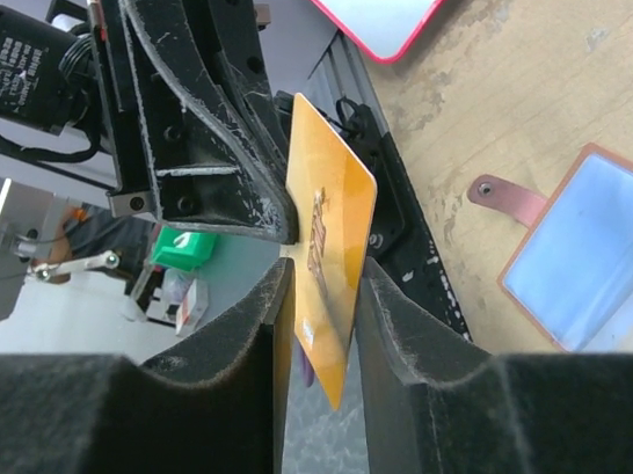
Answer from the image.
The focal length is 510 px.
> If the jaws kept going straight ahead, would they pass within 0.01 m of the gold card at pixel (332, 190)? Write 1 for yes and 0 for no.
0
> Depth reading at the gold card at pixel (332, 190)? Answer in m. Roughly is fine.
0.14
